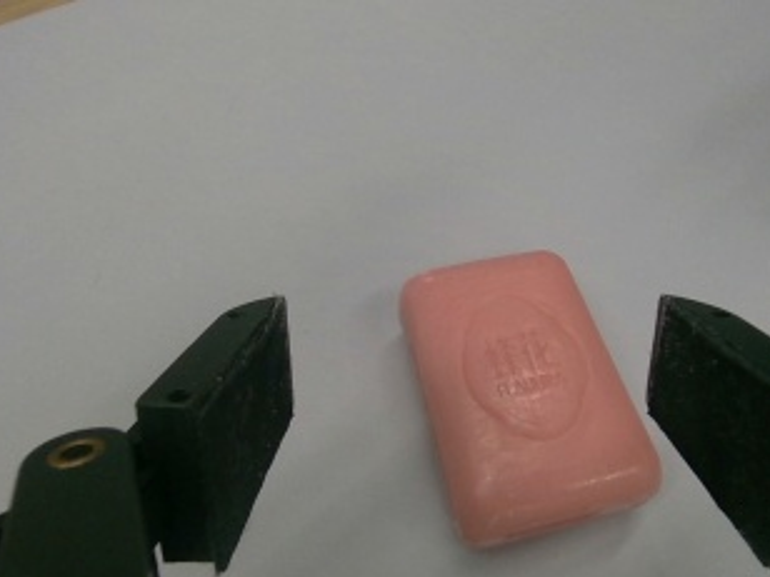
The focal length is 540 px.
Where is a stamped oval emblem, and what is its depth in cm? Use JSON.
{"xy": [523, 365], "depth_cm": 14.4}
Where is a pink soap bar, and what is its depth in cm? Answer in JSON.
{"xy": [546, 450], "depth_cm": 13.2}
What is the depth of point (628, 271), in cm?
19.7
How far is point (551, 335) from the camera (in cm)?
14.9
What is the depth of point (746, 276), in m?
0.195
